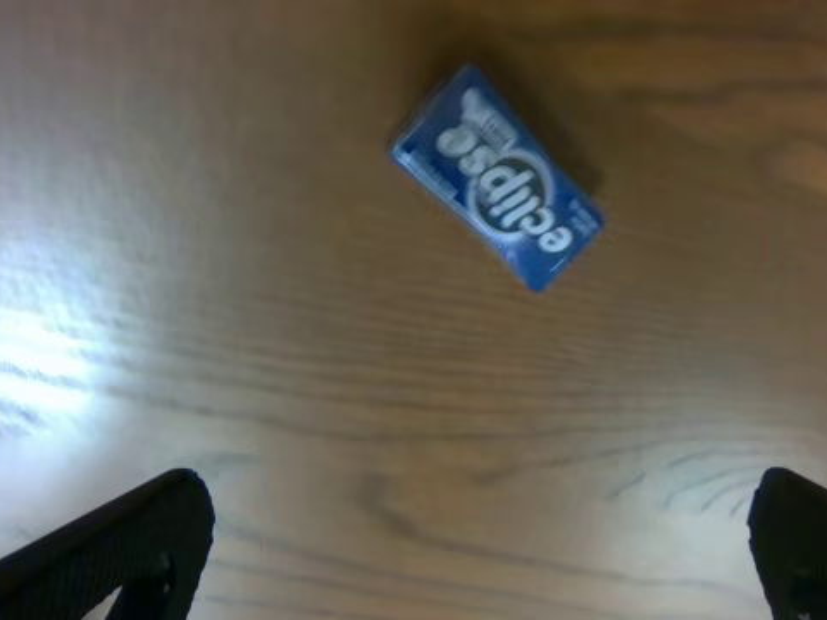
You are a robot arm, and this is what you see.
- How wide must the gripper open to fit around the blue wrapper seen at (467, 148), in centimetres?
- 3.6 centimetres
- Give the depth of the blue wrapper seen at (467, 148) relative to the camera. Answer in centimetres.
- 18.3 centimetres
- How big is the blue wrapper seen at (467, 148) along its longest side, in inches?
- 3.0 inches
